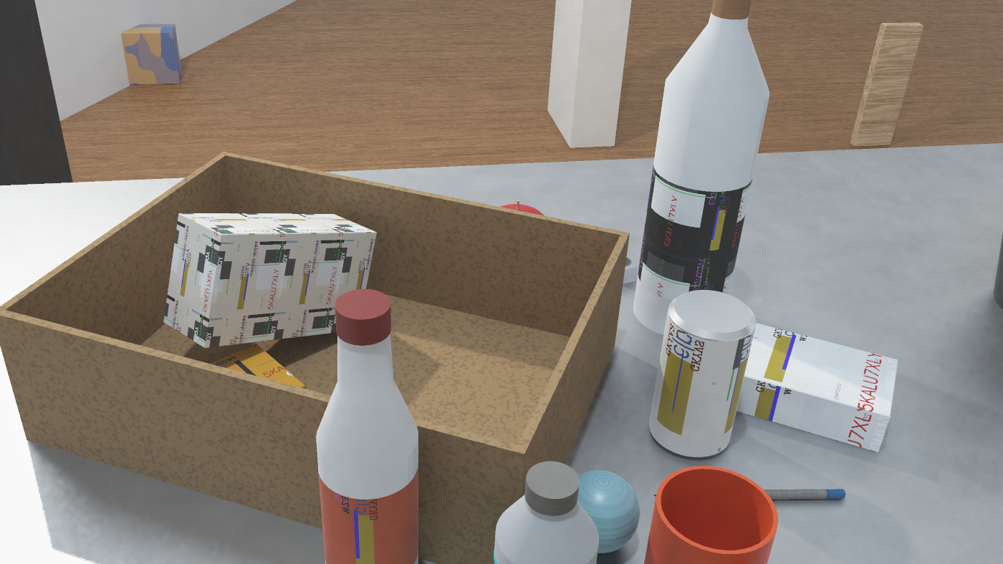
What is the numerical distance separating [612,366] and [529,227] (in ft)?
0.48

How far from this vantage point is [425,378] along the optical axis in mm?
840

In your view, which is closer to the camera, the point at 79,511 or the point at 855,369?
the point at 79,511

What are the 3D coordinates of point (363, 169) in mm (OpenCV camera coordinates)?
(-462, -378, 3253)

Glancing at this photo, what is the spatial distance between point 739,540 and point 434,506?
21.1cm

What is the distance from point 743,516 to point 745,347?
130mm

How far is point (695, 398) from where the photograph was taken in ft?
2.43

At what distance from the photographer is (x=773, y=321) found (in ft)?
3.10

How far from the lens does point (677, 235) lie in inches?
33.93

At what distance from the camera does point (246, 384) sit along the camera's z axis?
64.3 cm

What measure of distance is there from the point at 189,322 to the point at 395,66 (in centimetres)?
346.4

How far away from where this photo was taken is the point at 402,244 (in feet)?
3.00

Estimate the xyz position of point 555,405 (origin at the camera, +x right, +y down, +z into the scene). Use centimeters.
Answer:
(3.7, 8.4, 66.3)

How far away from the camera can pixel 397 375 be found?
843 millimetres

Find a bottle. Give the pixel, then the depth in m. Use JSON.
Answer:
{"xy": [702, 165], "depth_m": 0.821}

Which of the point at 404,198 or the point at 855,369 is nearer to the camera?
the point at 855,369

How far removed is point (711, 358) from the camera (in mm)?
719

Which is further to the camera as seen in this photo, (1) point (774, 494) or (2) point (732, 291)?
(2) point (732, 291)
